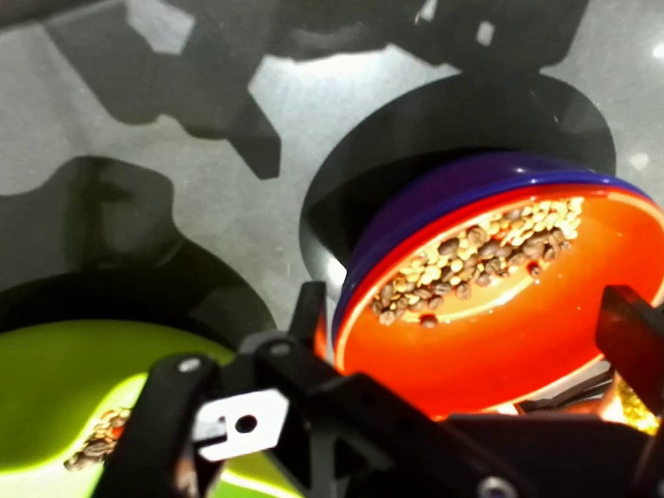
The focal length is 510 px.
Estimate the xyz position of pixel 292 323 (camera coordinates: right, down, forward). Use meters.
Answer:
(-0.010, 0.019, 0.132)

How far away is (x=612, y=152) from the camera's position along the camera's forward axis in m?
0.219

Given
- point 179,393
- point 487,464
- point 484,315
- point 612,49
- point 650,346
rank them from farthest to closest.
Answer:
point 484,315 → point 612,49 → point 650,346 → point 179,393 → point 487,464

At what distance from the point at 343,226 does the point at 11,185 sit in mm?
123

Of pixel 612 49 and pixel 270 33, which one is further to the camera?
pixel 612 49

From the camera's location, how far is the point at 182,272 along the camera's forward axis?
0.740 feet

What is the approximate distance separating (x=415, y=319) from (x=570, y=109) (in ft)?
0.407

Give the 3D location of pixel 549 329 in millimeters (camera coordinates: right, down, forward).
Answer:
(114, 42, 259)

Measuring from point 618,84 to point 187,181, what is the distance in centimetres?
17.3

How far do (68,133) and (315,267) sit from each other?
0.110 meters

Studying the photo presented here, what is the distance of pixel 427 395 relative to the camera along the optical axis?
0.850 ft

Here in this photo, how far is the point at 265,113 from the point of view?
0.181m

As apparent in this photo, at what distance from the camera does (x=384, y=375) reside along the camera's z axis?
0.824ft

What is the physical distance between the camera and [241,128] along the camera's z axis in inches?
7.21

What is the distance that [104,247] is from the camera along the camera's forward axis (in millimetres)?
211

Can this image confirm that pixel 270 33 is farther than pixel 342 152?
No

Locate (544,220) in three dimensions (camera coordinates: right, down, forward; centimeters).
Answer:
(9.6, -1.3, 22.2)

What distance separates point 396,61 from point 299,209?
0.071 metres

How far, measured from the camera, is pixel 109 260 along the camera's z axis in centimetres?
21.6

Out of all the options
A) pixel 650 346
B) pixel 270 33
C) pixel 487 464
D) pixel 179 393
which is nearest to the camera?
pixel 487 464

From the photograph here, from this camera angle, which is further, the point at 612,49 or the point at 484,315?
the point at 484,315

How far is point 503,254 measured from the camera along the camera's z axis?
0.236 m

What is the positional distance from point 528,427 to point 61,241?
186 millimetres
